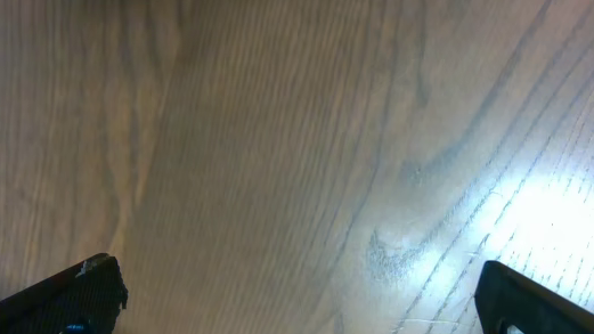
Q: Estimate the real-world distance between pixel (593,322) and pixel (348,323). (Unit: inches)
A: about 10.1 in
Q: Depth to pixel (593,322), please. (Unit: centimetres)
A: about 6.4 cm
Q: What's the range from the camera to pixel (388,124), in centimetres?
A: about 26.0 cm
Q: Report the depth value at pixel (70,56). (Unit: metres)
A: about 0.272 m
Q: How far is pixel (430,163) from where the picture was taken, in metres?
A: about 0.264 m
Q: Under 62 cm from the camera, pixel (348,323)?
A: yes
